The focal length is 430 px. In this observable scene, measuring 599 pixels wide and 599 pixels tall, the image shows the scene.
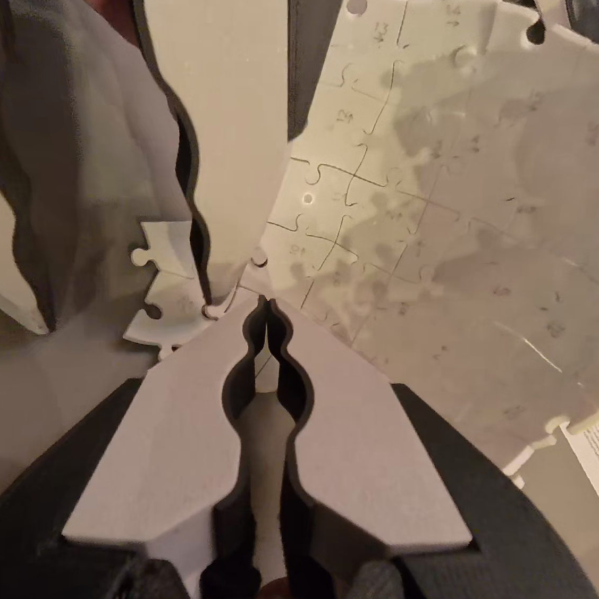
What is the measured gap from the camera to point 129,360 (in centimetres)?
12.9

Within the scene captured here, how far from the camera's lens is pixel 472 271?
0.471 feet

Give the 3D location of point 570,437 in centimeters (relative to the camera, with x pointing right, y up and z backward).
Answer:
(13.1, -6.9, -21.4)

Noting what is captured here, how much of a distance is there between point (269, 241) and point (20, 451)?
104 mm

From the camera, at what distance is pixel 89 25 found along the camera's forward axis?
0.159 meters

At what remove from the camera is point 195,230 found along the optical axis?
0.383 ft

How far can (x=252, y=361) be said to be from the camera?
10.3 cm

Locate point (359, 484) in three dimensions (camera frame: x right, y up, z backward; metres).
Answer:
(0.010, -0.032, -0.071)

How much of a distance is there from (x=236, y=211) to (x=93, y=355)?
0.209 ft

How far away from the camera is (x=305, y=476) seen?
0.071 m

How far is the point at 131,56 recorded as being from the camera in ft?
0.537

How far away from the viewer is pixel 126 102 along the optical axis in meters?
0.157

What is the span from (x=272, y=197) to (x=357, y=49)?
0.206ft

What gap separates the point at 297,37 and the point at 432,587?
0.097 meters

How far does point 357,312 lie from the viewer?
0.160 meters

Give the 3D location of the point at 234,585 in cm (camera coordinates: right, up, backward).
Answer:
(-2.1, -8.9, -12.2)

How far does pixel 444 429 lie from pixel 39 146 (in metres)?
0.145
